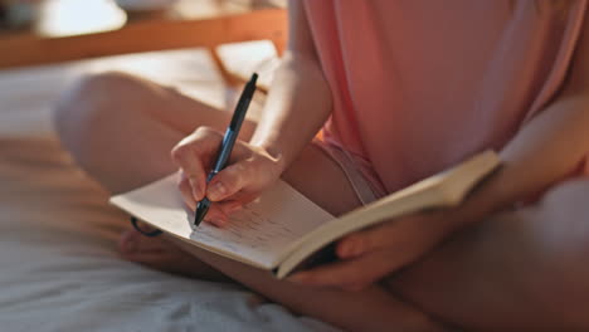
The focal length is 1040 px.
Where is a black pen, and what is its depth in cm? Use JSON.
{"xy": [228, 143], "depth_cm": 76.6}
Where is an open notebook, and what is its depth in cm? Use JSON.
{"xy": [292, 215], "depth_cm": 75.7}
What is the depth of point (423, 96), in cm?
82.3
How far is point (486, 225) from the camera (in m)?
0.66
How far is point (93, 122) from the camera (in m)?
0.90
